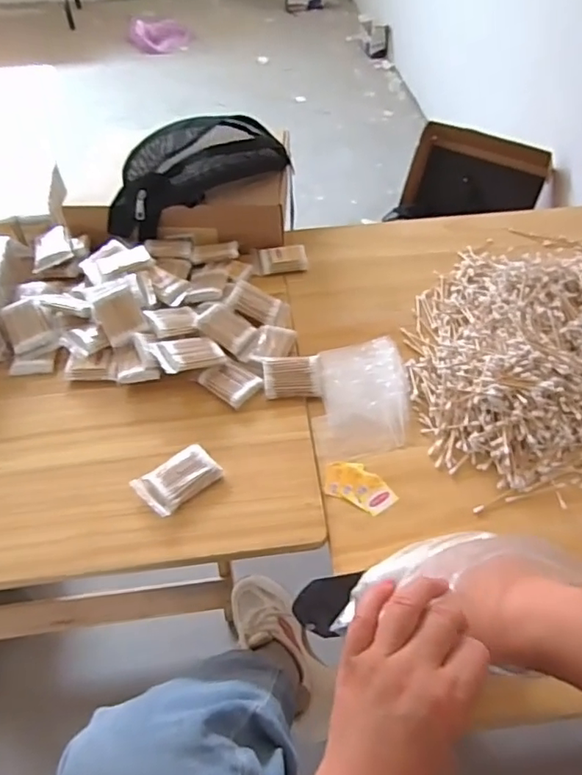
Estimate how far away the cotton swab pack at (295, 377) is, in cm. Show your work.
Edges: (263, 377), (320, 377)
Actual size ≈ 7.7 cm
Size in the image = 320 - 263 = 57 px
Focal length ≈ 560 px
Distance = focal length · actual size / size in the image = 560 · 7.7 / 57 = 75.6 cm
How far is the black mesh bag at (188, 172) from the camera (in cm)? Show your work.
Edges: (108, 234), (285, 146)
Actual size ≈ 32.3 cm
Size in the image = √((285 - 108)² + (234 - 146)²) = 198 px
Distance = focal length · actual size / size in the image = 560 · 32.3 / 198 = 91.4 cm
